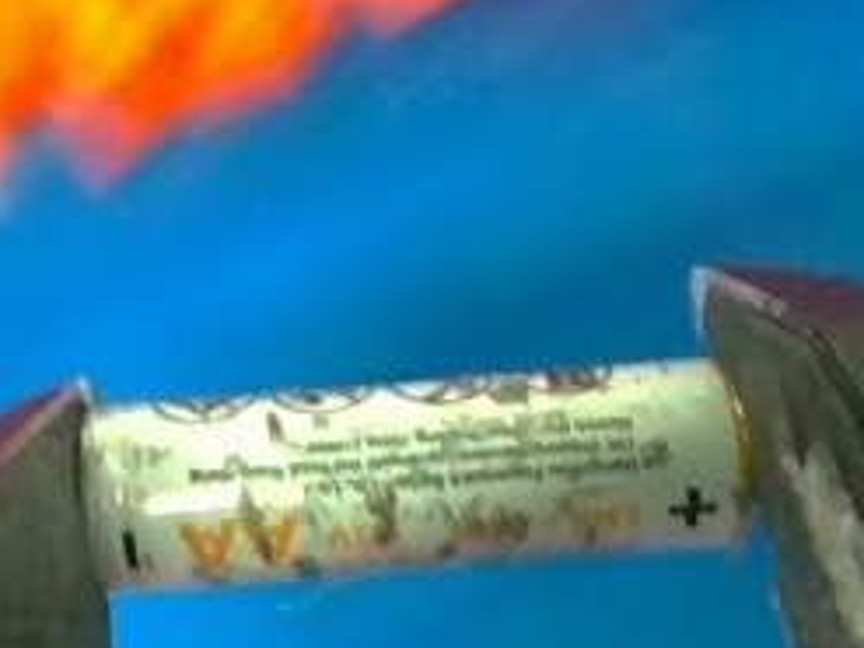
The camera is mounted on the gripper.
Q1. How long do you think the battery near [295, 485] is?
A: 5 cm B: 7 cm
A1. A

